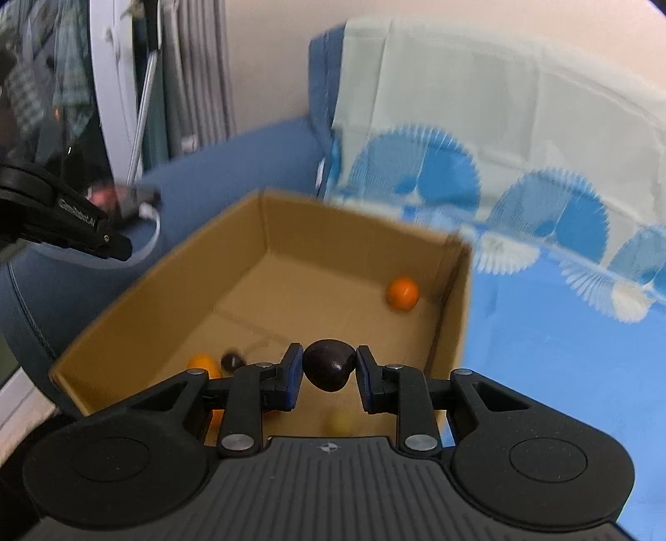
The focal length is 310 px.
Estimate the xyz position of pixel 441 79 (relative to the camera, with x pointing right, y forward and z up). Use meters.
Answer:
(0.209, 0.473, 0.376)

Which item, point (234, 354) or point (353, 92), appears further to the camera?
point (353, 92)

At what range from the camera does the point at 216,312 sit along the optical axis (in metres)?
0.368

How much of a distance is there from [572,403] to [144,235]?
54.5 cm

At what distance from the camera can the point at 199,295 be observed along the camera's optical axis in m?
0.344

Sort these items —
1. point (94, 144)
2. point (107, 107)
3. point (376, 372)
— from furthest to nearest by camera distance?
point (94, 144) → point (107, 107) → point (376, 372)

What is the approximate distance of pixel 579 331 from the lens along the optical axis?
1.189ft

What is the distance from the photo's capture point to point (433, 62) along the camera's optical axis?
464 mm

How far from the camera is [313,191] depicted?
0.606 meters

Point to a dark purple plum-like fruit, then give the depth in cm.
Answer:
(329, 368), 12.4 cm

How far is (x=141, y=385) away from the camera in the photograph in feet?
0.896

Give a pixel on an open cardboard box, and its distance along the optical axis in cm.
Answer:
(350, 233), 38.2 cm

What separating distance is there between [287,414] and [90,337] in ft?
0.642

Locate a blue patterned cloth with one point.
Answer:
[562,354]

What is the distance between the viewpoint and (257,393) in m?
0.082

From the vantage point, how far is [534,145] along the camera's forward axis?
1.464ft

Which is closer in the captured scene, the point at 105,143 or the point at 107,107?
the point at 107,107

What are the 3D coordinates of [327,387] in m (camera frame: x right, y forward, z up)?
(-0.001, 0.126, -0.045)

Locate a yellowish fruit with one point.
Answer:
[339, 423]

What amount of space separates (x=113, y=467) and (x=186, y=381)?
0.044m

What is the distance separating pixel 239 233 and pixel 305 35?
681 mm

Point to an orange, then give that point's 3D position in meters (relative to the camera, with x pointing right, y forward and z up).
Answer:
[402,294], at (0.084, 0.360, -0.017)
